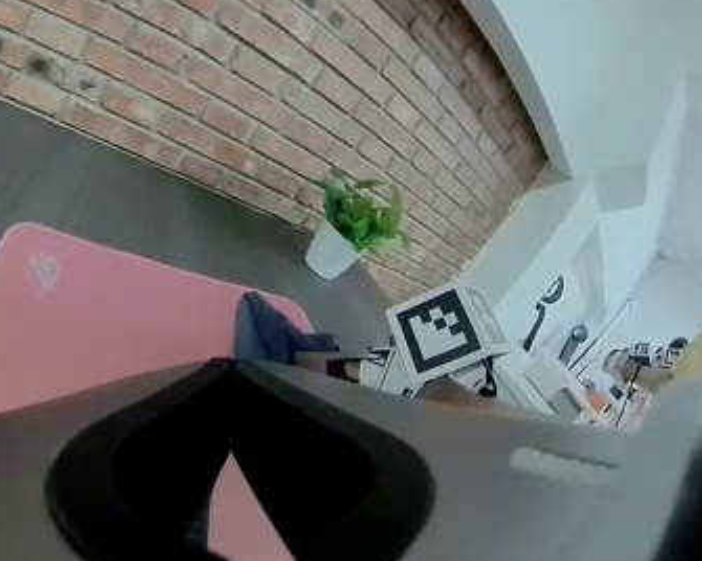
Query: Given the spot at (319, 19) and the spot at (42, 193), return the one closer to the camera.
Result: The spot at (42, 193)
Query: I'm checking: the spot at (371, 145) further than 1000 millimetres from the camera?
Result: Nope
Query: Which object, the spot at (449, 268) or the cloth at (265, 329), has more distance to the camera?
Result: The spot at (449, 268)
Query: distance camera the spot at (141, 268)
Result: 294 millimetres
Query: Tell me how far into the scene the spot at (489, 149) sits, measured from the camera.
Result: 996 millimetres
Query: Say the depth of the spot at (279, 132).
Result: 603 millimetres
